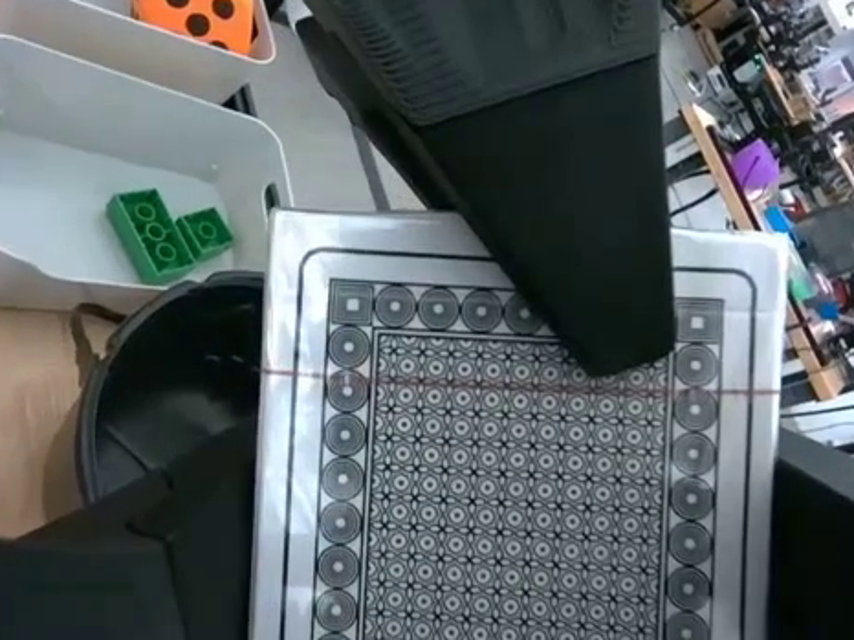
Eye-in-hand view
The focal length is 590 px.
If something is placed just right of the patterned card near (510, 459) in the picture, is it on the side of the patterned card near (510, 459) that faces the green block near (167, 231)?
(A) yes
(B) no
(B) no
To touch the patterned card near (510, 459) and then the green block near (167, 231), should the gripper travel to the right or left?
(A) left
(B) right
(A) left
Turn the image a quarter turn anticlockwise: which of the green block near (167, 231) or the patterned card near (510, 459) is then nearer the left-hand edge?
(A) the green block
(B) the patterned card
(A) the green block
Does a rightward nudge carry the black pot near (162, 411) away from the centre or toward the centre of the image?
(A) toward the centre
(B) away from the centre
(A) toward the centre
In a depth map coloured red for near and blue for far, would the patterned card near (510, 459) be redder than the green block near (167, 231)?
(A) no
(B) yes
(B) yes
